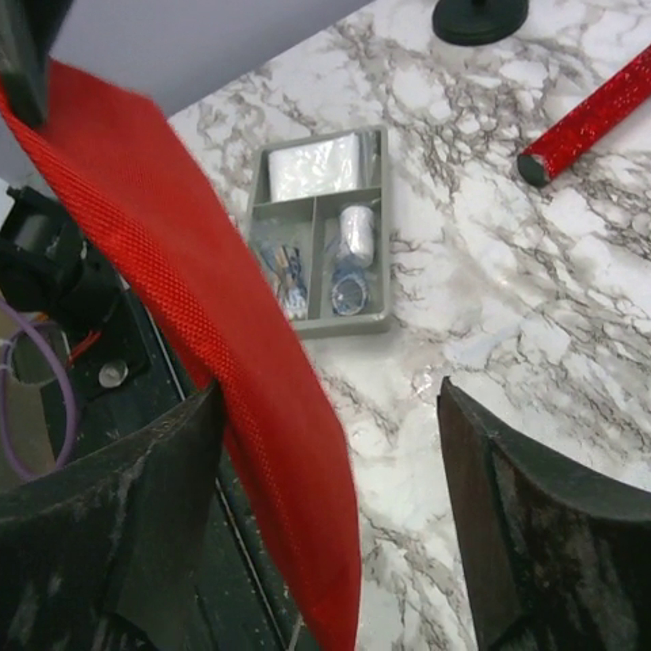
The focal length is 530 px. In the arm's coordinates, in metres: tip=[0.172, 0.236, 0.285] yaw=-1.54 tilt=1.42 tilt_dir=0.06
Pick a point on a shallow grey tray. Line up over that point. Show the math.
Shallow grey tray: pixel (304, 224)
Going straight down, the gripper lands at: (425, 551)
Error right in the picture ≈ -0.096 m
Error up in the picture ≈ 0.309 m
Picture right, in the arm's axes = (cos(yaw), sin(yaw)) = (cos(-1.54), sin(-1.54)) = (0.031, -1.000)
Picture up, in the arm's axes = (-sin(yaw), cos(yaw)) = (1.000, 0.031)
Move = error right * picture right + error up * picture up = -0.096 * (0.031, -1.000) + 0.309 * (1.000, 0.031) = (0.306, 0.106) m
Target = tip + move = (0.172, 0.236) + (0.306, 0.106) = (0.478, 0.342) m
Distance to move = sqrt(0.306^2 + 0.106^2) = 0.324 m
Lined up already (within 0.02 m)? 0.324 >= 0.02, so no
